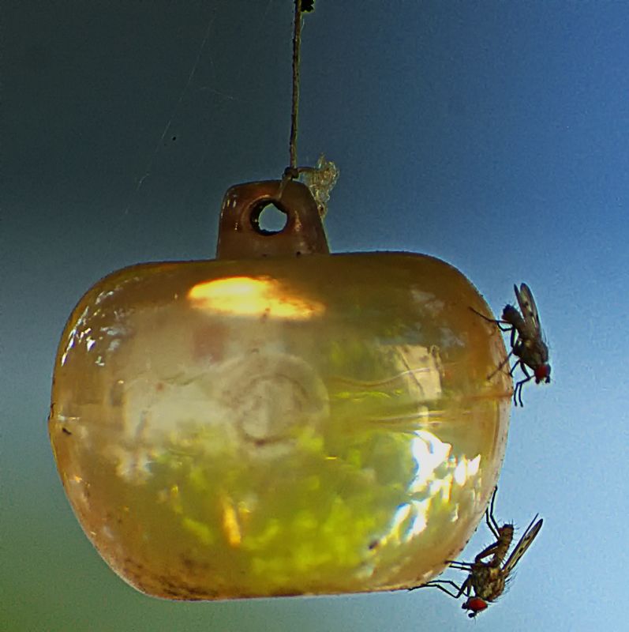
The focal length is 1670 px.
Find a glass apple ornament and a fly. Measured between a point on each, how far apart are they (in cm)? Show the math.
Glass apple ornament: at (279, 415), depth ≈ 9.5 cm
Fly: at (488, 565), depth ≈ 12.2 cm
Difference across the image ≈ 1.9 cm
Depth difference = 12.2 − 9.5 = 2.7 cm
Distance = √(difference across the image² + depth difference²) = √(1.9² + 2.7²) = 3.3 cm
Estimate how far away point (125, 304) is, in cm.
10.1
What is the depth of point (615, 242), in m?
0.172
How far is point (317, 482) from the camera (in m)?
0.096
